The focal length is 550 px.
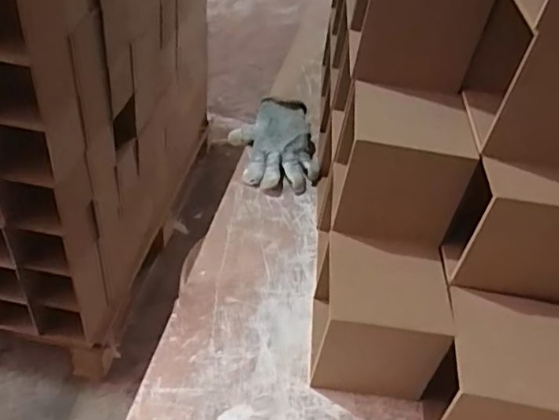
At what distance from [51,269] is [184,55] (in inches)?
29.07

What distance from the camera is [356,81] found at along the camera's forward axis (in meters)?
0.542

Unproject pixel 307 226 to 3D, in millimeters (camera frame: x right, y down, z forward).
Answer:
(35, 21, 707)

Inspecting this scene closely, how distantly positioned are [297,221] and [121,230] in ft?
2.141

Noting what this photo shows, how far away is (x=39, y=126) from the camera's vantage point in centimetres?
84.3

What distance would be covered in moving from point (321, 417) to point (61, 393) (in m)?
0.934

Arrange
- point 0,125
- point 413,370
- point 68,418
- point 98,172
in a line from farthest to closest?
1. point 68,418
2. point 98,172
3. point 0,125
4. point 413,370

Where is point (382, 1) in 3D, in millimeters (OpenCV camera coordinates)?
(92, -186, 493)

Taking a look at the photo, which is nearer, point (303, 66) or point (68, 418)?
point (303, 66)

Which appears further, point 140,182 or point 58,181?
point 140,182

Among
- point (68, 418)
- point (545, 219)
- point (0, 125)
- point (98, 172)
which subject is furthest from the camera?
point (68, 418)

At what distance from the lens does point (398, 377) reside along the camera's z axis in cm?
51.1

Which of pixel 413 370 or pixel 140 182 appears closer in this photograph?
pixel 413 370

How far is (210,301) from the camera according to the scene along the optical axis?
596 millimetres

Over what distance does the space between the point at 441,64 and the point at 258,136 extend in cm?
32.0

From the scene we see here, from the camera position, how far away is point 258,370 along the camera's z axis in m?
0.543

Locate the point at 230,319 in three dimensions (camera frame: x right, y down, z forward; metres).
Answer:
(-0.052, 0.116, 0.583)

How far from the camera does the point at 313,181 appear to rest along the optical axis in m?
0.763

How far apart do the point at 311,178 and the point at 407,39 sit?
0.277 m

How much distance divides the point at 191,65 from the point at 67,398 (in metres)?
0.935

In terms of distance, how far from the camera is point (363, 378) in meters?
0.523

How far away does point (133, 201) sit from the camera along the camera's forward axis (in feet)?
4.153

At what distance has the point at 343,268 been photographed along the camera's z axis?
20.38 inches
